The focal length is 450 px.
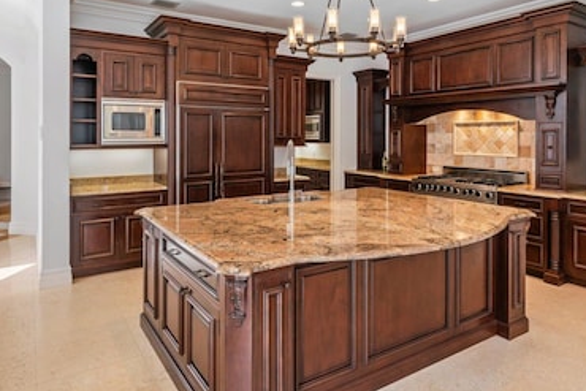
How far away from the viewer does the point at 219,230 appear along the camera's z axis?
8.32 ft

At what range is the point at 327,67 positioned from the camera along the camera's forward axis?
7.01 metres

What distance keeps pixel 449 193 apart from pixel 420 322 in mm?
2746

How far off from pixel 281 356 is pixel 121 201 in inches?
130

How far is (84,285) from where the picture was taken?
14.9 feet

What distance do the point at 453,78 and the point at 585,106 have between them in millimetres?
1450

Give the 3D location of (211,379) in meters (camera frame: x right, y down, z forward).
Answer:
(-0.39, 0.88, 2.30)

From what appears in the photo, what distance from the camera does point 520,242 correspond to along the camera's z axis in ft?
10.7

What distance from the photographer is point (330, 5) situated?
4768 mm

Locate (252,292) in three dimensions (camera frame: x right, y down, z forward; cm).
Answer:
(-18, 43, 208)

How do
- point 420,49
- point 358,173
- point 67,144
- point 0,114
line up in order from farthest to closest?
point 0,114, point 358,173, point 420,49, point 67,144

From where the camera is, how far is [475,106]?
5.41 meters

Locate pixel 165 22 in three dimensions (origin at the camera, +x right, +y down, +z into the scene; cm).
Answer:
(-140, -190, 479)

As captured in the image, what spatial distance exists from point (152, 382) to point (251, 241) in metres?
1.20

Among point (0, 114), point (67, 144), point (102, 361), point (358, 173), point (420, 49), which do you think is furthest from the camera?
point (0, 114)

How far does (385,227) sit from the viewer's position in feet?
8.41

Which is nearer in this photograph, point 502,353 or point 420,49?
point 502,353

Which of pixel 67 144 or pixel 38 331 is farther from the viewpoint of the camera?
pixel 67 144

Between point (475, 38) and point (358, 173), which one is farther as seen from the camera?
point (358, 173)

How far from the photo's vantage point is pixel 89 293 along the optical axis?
4319 millimetres

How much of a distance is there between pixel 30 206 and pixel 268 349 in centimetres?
596

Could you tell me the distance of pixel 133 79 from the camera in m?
4.91

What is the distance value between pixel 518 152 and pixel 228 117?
138 inches
